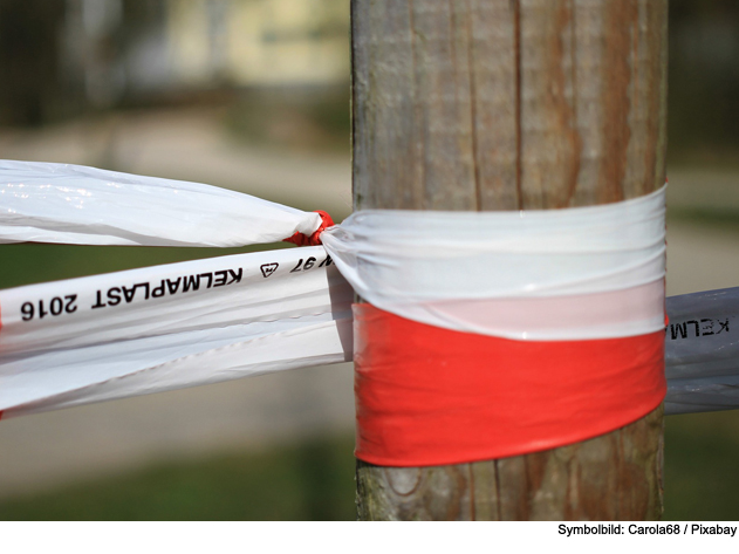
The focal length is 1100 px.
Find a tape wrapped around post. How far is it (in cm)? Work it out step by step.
Position in the image: (503, 328)
Opposite edges: (355, 354), (664, 298)
Size in the image = sqrt((664 - 355)**2 + (354 - 298)**2) = 314 px
Actual size ~ 14.5 cm
Distance from the camera = focal length * actual size / size in the image = 1100 * 14.5 / 314 = 50.8 cm
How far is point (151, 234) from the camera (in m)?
0.594
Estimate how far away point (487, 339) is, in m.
0.502
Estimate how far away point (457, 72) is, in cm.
49.8
